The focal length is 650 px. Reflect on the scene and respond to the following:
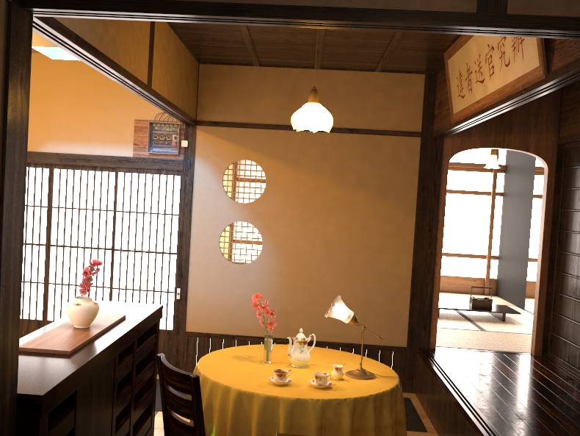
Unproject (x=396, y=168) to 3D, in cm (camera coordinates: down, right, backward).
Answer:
(-47, 101, -622)

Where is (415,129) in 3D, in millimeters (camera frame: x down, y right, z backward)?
(-832, 1181, -6213)

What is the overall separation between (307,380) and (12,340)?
6.57ft

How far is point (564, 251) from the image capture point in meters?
6.03

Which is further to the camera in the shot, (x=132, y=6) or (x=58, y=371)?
(x=58, y=371)

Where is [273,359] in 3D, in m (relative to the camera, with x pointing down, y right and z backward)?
(0.97, -0.11, -4.45)

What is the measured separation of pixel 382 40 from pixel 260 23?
9.26 ft

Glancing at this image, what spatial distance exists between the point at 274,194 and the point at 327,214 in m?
0.55

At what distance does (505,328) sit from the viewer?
7620mm

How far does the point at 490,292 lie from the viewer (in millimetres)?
10457

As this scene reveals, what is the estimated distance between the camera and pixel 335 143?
6229 mm

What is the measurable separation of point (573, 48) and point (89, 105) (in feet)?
15.1

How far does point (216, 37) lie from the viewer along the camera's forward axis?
5.22 metres

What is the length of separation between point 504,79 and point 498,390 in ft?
7.86

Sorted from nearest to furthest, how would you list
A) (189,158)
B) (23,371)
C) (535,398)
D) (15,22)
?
1. (15,22)
2. (23,371)
3. (535,398)
4. (189,158)

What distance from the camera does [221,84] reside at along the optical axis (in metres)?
6.24

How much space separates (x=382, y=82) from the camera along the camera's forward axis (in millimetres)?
6205

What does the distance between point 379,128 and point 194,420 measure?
389cm

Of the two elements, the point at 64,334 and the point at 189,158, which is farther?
the point at 189,158

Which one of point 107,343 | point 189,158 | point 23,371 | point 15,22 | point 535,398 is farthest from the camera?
point 189,158

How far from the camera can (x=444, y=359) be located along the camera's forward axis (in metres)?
5.85

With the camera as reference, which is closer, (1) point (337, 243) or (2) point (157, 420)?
(2) point (157, 420)

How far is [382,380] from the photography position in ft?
13.4
